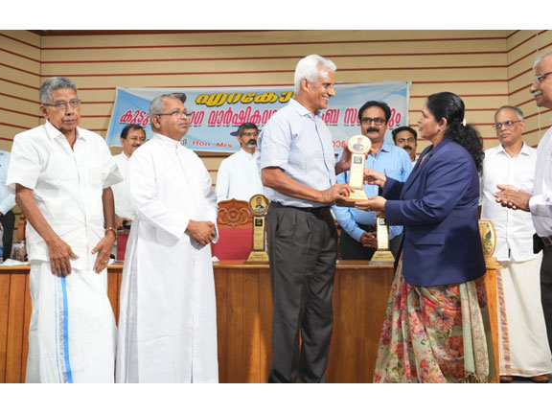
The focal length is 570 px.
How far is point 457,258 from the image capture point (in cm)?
268

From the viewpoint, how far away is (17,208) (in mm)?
7598

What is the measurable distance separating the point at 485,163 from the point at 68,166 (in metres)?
3.09

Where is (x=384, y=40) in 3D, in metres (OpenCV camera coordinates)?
(1.45, -2.21, 7.47)

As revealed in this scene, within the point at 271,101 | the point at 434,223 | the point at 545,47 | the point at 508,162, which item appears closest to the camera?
the point at 434,223

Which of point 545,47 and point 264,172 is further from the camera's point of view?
point 545,47

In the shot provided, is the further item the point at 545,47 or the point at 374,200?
the point at 545,47

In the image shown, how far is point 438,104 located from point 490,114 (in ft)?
15.6

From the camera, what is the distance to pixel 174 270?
119 inches

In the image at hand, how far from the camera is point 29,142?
111 inches

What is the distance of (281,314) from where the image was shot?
289 cm

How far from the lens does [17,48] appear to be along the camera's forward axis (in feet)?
25.3

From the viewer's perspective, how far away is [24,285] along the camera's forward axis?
3505mm

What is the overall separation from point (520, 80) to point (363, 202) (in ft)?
16.1

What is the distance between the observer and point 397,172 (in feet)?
13.4

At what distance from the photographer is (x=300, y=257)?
288 centimetres

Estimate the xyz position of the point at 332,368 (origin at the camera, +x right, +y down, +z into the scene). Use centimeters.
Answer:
(32, 93, 324)

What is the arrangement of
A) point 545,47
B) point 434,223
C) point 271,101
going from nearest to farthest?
1. point 434,223
2. point 545,47
3. point 271,101

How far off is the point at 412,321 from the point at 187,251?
123cm

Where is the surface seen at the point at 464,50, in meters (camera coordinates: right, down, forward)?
(2.43, -2.02, 7.22)

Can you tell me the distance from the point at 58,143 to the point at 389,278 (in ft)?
6.34

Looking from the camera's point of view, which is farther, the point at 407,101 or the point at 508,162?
the point at 407,101

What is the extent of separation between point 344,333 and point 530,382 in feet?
5.70
